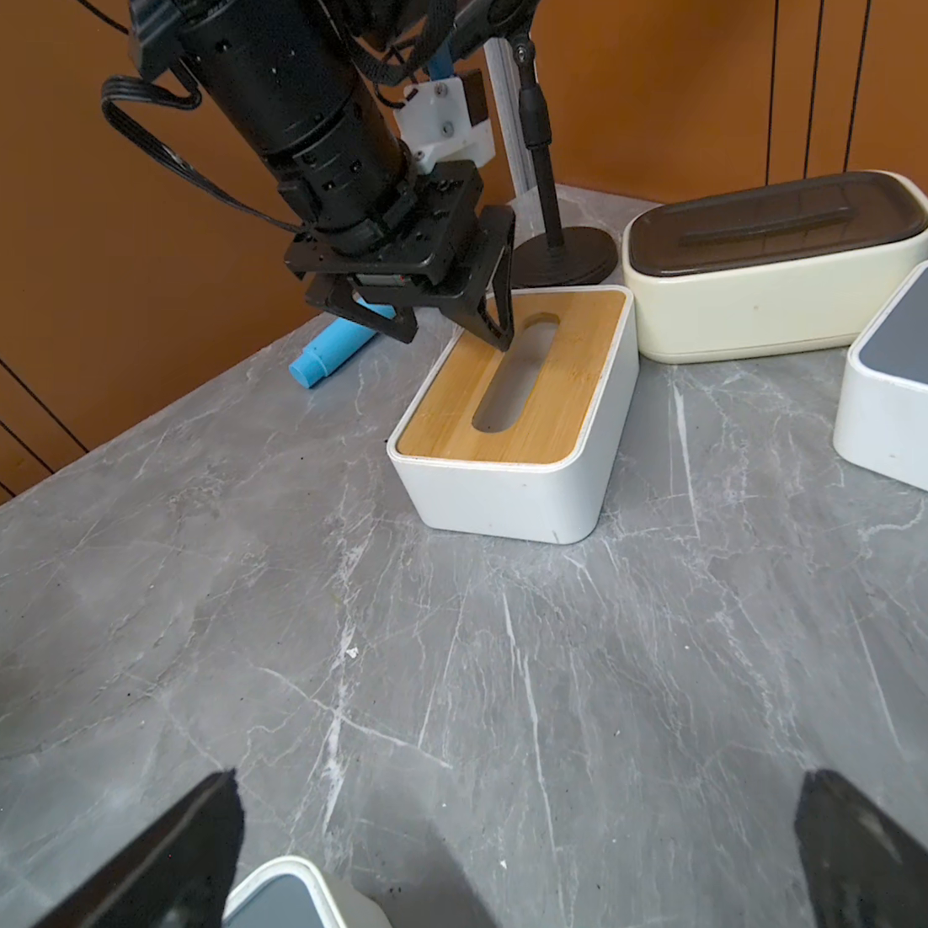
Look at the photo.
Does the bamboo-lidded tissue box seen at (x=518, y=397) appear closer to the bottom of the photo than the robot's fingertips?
No.
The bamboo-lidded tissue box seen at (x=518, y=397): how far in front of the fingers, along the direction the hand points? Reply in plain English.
0.294 m.
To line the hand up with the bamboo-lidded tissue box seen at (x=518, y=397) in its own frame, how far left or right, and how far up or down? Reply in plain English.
Shift 0.005 m left and 0.034 m down.
